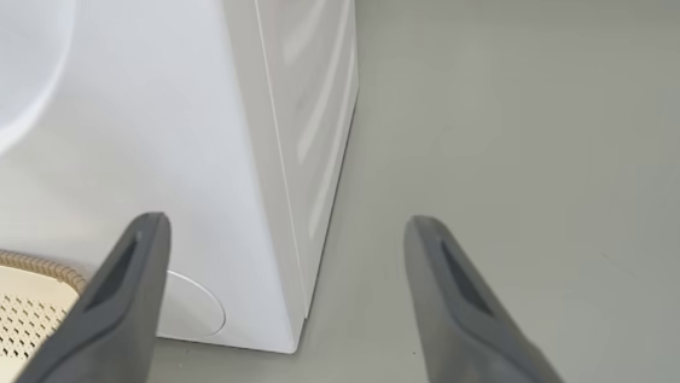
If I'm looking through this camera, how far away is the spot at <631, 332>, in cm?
~50.8 cm
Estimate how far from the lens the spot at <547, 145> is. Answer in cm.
~67.0 cm
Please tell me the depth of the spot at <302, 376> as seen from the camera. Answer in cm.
~50.0 cm
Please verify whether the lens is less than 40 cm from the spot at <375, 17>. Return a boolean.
false
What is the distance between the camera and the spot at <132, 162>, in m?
~0.358 m
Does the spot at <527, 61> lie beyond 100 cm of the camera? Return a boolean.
false
